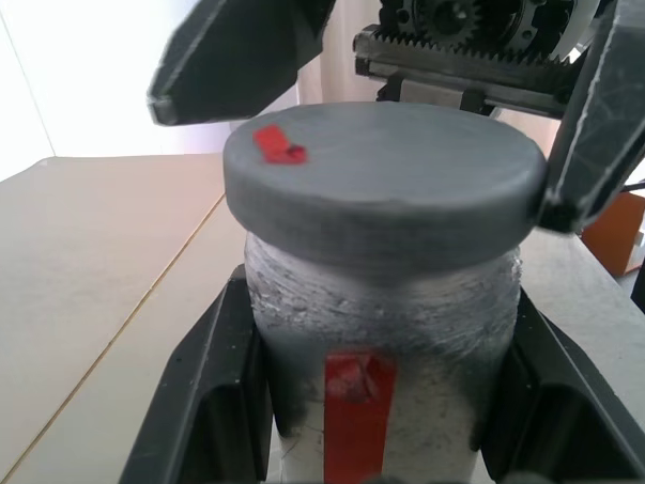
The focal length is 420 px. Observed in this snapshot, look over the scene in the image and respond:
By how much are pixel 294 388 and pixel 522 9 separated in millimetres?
99

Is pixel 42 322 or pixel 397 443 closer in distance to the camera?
pixel 397 443

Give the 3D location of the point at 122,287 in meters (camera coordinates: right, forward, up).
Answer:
(-0.180, 0.376, -0.042)

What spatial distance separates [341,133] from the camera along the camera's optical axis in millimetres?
66

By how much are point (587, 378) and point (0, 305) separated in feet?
1.448

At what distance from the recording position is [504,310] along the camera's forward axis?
2.42 inches

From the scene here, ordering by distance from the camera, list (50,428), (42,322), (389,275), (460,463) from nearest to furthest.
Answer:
1. (389,275)
2. (460,463)
3. (50,428)
4. (42,322)

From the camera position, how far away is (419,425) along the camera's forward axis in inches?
2.53

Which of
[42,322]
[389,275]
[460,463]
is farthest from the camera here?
[42,322]

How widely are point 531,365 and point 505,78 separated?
0.073 meters

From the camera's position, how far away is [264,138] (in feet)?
0.209

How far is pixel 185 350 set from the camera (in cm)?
6.5

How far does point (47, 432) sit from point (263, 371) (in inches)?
10.05

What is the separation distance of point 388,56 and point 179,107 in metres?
0.067

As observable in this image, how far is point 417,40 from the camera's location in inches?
4.28

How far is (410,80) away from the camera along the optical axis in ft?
0.373

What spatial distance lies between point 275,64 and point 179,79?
0.037m

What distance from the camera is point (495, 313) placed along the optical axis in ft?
0.198

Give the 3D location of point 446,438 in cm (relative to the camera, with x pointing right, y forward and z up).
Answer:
(2.0, 6.7, -3.2)

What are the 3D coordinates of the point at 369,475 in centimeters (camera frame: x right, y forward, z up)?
(0.8, 7.1, -4.0)

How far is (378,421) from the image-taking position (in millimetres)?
63

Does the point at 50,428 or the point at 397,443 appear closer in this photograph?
the point at 397,443
